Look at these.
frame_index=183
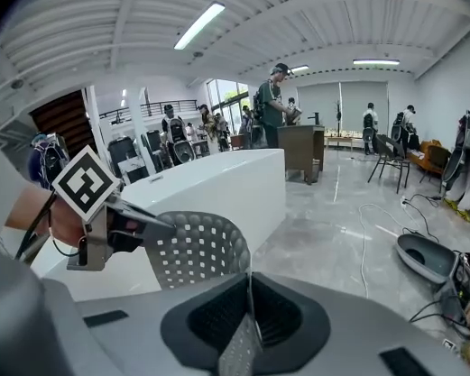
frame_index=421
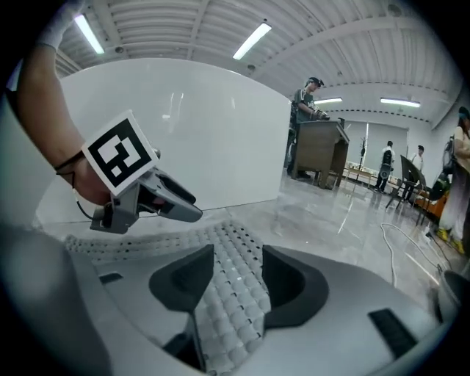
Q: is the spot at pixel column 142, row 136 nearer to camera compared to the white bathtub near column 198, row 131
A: Yes
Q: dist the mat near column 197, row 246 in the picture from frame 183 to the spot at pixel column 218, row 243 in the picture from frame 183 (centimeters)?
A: As the crow flies, the mat near column 197, row 246 in the picture from frame 183 to the spot at pixel column 218, row 243 in the picture from frame 183 is 4.7cm.
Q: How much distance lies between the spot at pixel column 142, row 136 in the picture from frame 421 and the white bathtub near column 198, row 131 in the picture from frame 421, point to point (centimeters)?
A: The 3D distance between the spot at pixel column 142, row 136 in the picture from frame 421 and the white bathtub near column 198, row 131 in the picture from frame 421 comes to 29.5cm.
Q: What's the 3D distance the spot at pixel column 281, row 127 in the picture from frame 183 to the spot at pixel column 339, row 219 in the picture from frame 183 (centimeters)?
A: From the spot at pixel column 281, row 127 in the picture from frame 183 to the spot at pixel column 339, row 219 in the picture from frame 183 it is 127.7cm.
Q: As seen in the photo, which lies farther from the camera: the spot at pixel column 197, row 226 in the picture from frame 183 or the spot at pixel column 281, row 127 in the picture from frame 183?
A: Between the spot at pixel column 197, row 226 in the picture from frame 183 and the spot at pixel column 281, row 127 in the picture from frame 183, the one lying at greater depth is the spot at pixel column 281, row 127 in the picture from frame 183.
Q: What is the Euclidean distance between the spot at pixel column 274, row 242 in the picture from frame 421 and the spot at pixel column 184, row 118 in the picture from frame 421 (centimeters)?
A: From the spot at pixel column 274, row 242 in the picture from frame 421 to the spot at pixel column 184, row 118 in the picture from frame 421 it is 48.7cm.
